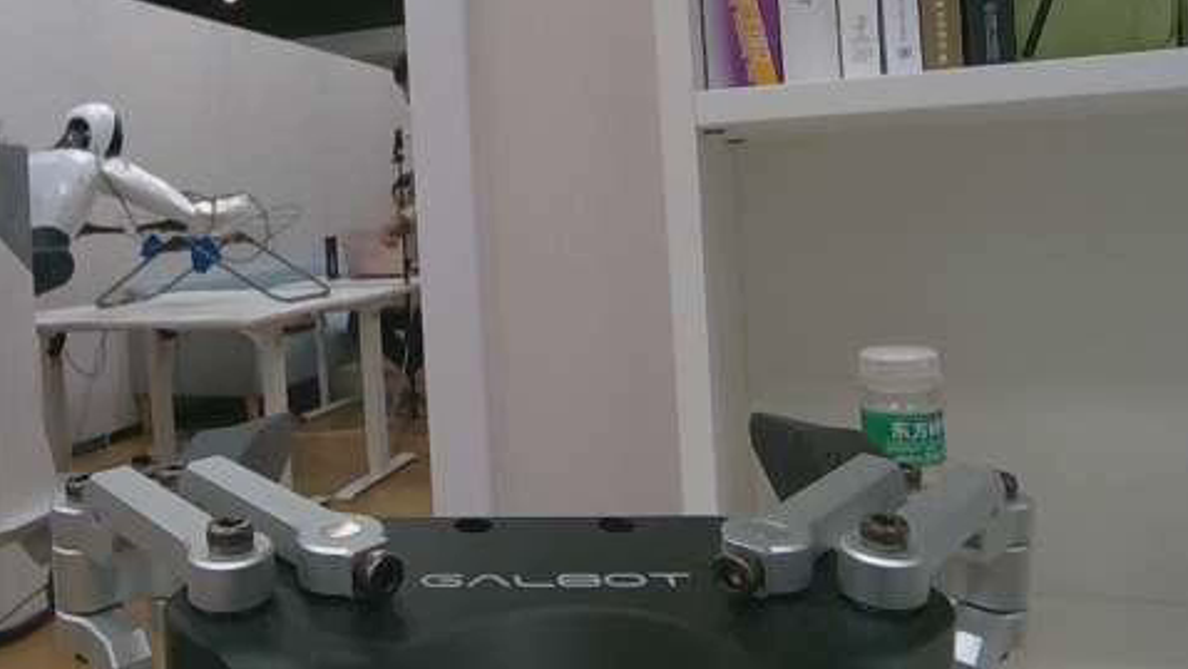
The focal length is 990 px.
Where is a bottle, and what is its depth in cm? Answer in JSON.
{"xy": [903, 399], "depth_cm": 49.4}
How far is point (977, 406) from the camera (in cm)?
68.0
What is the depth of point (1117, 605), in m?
0.65
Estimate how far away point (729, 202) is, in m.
0.66
